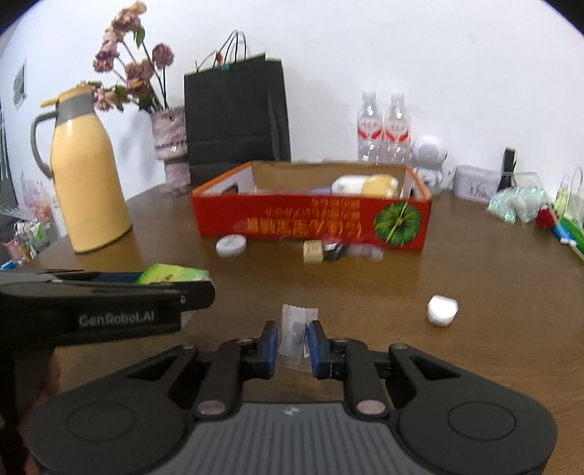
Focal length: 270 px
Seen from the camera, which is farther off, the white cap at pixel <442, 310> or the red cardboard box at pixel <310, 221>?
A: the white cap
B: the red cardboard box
B
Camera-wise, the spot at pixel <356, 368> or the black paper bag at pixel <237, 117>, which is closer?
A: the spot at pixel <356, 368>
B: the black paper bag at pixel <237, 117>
A
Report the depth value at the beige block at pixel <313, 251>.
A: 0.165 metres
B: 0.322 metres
B
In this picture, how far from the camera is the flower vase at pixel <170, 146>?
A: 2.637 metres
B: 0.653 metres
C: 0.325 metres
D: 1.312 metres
B
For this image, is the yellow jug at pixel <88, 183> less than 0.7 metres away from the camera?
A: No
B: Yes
B
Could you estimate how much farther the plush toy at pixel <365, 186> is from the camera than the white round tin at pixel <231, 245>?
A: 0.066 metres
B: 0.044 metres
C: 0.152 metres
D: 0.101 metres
A
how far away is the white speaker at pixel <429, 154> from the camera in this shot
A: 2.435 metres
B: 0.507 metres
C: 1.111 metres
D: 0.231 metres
B
